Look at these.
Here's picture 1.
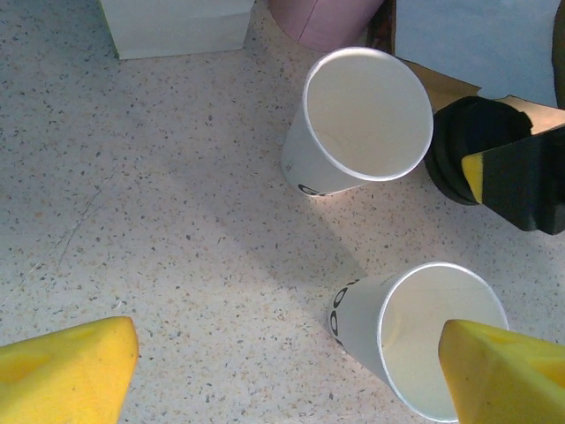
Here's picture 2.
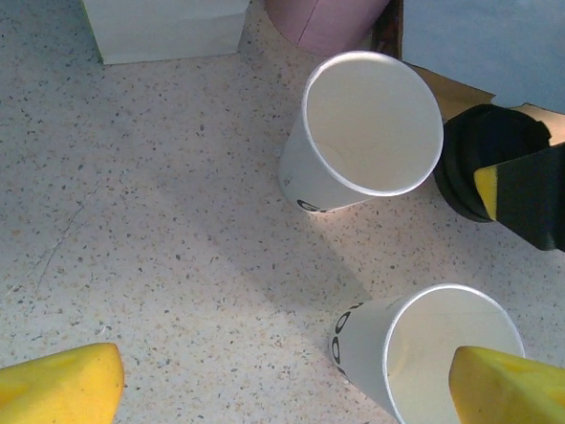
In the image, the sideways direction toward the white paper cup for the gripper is right.
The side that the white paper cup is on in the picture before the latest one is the right.
